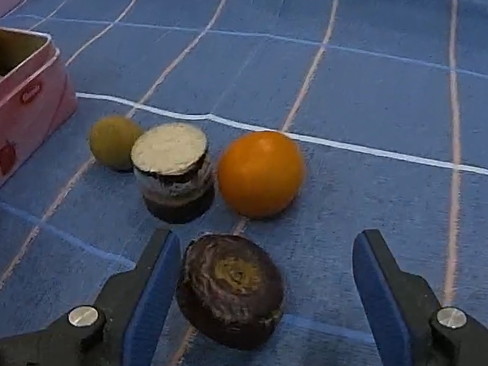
To grab the orange at [259, 174] from the side while staying clear of the greenish fruit at [115, 141], approach from its left or right side, camera's view? Answer in JSON.
Answer: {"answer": "right"}
To put the greenish fruit at [115, 141] on the opposite side of the orange at [259, 174] in the camera's view, should it be moved right or left? Answer in JSON.
Answer: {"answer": "right"}
